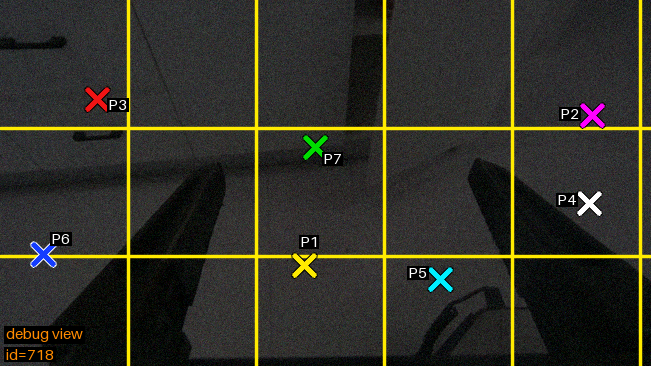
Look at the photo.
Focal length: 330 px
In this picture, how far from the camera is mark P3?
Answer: 69.1 cm
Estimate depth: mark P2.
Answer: 117.0 cm
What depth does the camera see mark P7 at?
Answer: 88.1 cm
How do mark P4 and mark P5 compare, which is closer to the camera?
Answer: mark P5
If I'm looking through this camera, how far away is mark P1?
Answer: 78.8 cm
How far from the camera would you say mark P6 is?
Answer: 79.2 cm
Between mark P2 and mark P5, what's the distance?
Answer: 91.5 cm
